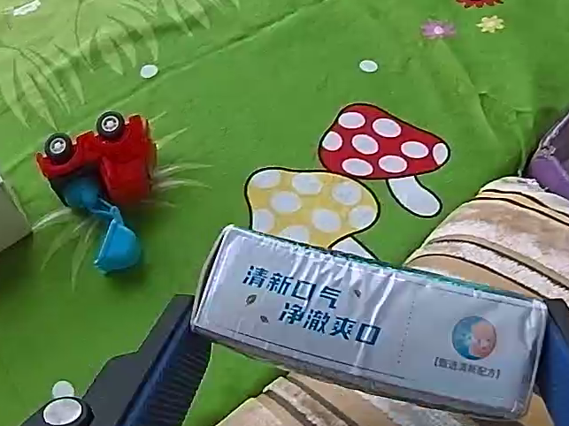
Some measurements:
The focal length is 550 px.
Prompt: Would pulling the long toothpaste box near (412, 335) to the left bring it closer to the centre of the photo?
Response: yes

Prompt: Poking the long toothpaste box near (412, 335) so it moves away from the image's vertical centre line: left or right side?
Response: left

